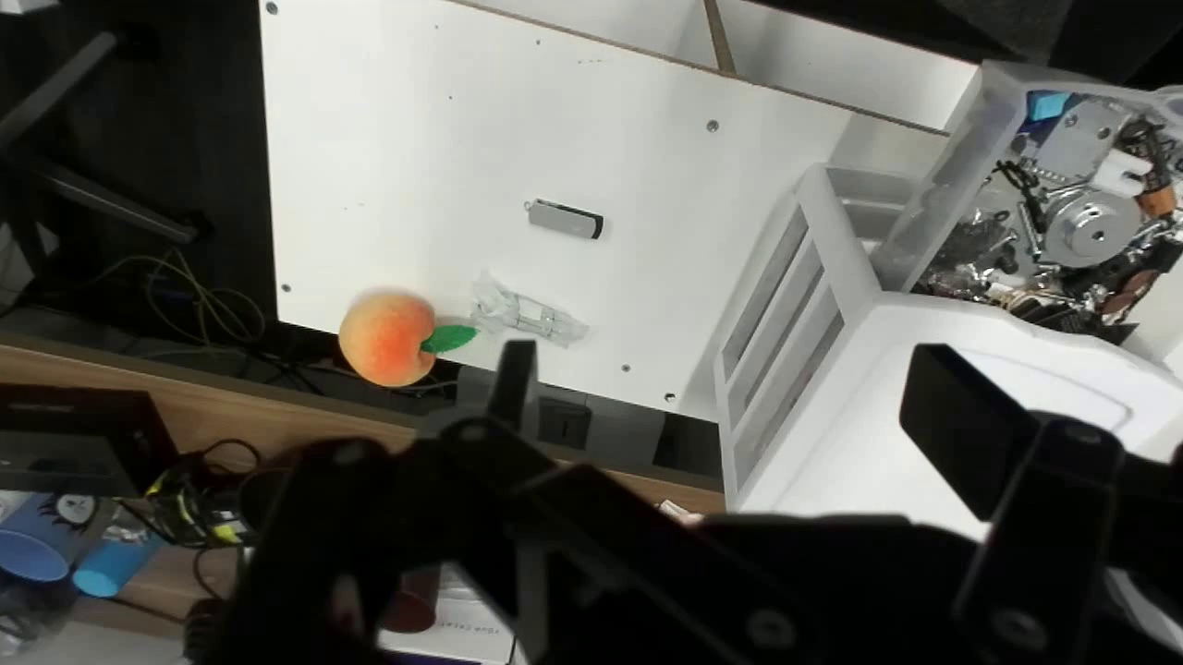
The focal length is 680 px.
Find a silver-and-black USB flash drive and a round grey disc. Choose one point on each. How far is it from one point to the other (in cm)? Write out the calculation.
Silver-and-black USB flash drive: pixel (567, 220), depth: about 50.8 cm
Round grey disc: pixel (1095, 230), depth: about 34.8 cm
Gap across the image: about 27.9 cm
Depth gap = 50.8 - 34.8 = 16.0 cm
Total distance = sqrt(gap across the image^2 + depth gap^2) = sqrt(27.9^2 + 16.0^2) = 32.2 cm
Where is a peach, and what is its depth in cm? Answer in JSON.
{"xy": [386, 339], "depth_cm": 51.6}
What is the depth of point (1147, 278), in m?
0.370
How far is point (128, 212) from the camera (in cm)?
134.5
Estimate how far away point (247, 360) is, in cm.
164.8
